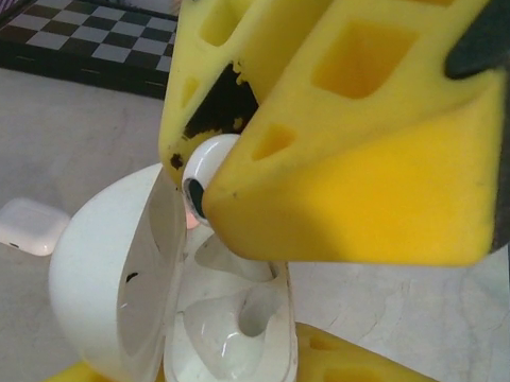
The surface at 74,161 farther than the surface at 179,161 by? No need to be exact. 34 cm.
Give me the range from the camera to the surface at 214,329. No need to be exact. 6 cm.
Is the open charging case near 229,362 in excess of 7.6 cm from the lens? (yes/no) No.
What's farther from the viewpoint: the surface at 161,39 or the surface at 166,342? The surface at 161,39.
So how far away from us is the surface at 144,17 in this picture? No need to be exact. 61 cm.
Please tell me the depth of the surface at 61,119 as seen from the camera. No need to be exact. 46 cm.
